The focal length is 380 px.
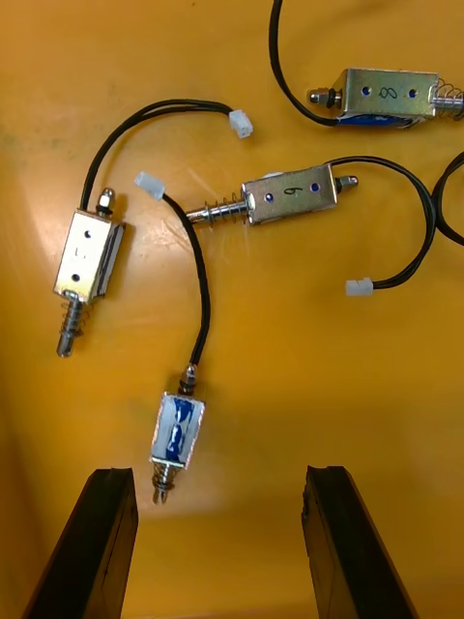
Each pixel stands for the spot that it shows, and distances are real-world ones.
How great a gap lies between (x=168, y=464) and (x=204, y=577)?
6.4 cm

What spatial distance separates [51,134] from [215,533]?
0.170 metres

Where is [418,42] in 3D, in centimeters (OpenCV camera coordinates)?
(6.7, -8.9, 12.9)

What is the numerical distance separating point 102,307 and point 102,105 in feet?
0.238

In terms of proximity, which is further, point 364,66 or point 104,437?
point 104,437

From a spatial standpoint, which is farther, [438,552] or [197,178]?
[438,552]

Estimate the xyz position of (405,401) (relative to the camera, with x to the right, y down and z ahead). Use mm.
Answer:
(72, 40, 148)

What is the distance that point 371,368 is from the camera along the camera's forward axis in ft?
0.481

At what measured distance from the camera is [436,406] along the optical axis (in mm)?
148

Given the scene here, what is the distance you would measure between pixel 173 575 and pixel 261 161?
0.175 m

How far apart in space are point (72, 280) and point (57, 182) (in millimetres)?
39

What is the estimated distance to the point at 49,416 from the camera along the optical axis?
6.01 inches

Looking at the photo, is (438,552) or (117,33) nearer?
(117,33)

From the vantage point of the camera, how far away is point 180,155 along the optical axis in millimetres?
136

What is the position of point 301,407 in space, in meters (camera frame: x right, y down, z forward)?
(0.031, 0.042, 0.150)

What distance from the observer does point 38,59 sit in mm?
132

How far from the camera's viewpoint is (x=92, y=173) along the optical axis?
131mm

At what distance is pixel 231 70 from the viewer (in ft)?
0.432

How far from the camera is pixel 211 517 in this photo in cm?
15.8

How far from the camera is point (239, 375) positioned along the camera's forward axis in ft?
0.487

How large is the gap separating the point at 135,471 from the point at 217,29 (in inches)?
6.68
